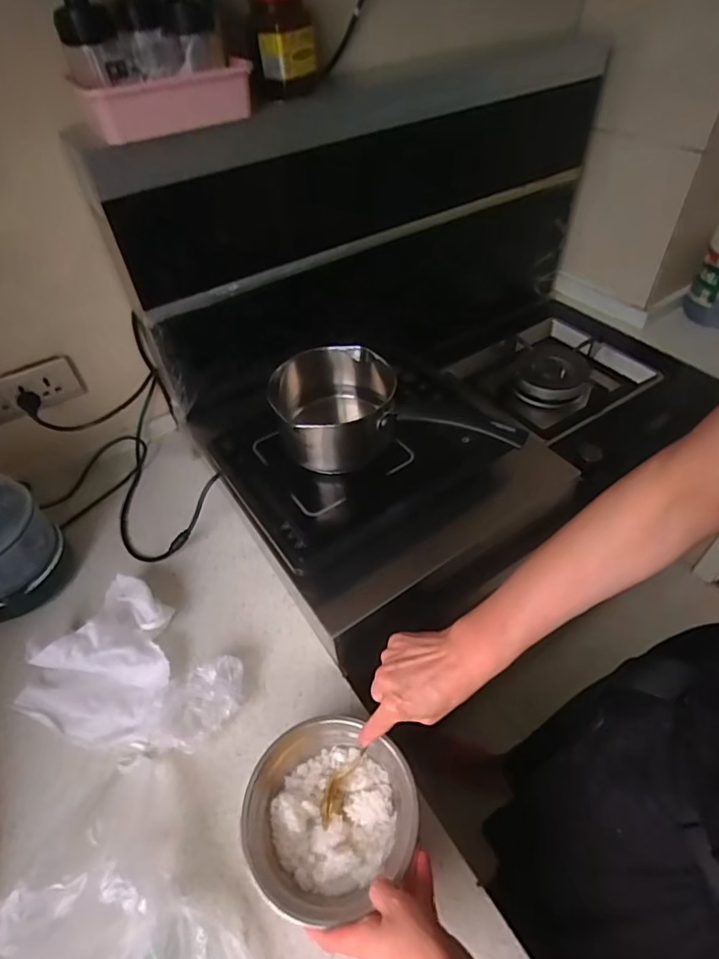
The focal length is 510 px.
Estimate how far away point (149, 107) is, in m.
0.570
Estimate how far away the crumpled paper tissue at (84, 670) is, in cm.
62.8
